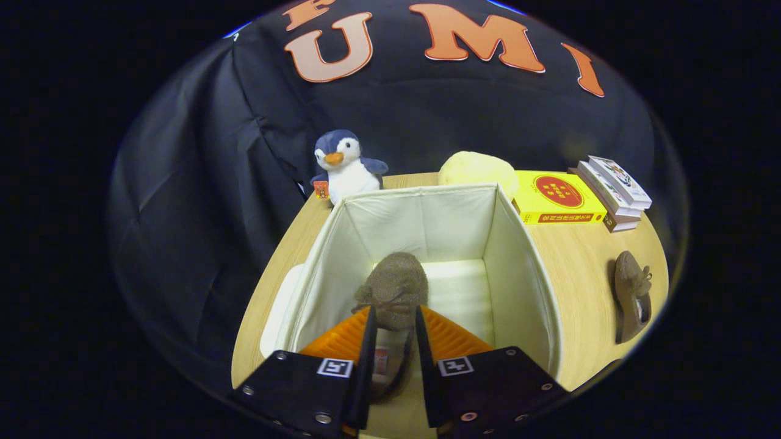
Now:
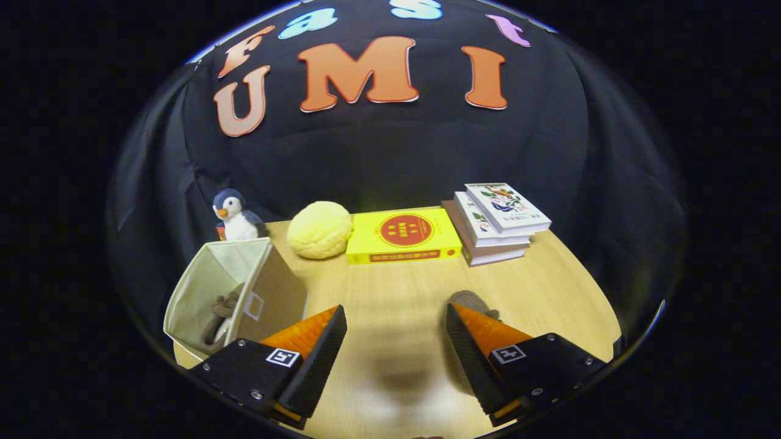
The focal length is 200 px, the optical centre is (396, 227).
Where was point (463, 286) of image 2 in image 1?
[615, 249]
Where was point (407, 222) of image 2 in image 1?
[557, 184]
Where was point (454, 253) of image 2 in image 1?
[600, 218]
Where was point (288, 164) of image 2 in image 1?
[405, 112]
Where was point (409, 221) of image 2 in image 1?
[557, 183]
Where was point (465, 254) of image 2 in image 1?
[606, 220]
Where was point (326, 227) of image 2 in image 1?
[503, 178]
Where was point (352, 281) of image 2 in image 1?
hidden
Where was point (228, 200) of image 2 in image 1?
[344, 141]
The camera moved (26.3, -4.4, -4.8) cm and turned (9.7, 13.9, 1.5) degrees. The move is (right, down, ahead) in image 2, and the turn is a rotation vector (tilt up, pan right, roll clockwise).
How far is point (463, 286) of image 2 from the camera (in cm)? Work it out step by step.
Match in image 1: (615, 249)
Lens distortion: too large to triangulate
Depth ≈ 37.1 cm
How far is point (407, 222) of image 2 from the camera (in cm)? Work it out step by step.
Match in image 1: (557, 184)
Lens distortion: too large to triangulate
Depth ≈ 51.5 cm
